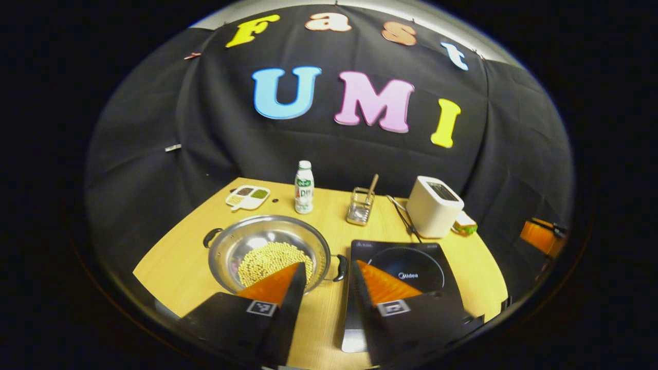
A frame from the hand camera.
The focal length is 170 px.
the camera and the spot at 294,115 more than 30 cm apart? yes
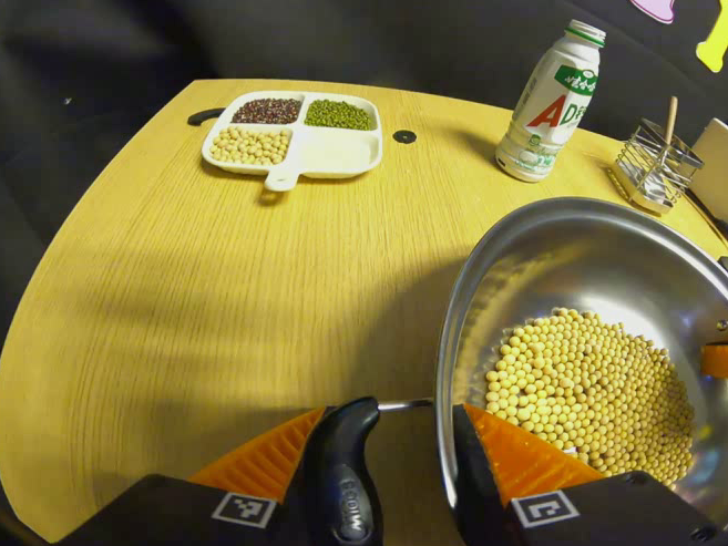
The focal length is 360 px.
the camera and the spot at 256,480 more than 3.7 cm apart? yes
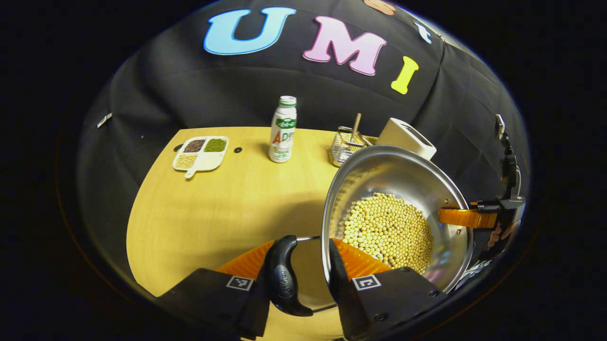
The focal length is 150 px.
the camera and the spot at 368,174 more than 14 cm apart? yes
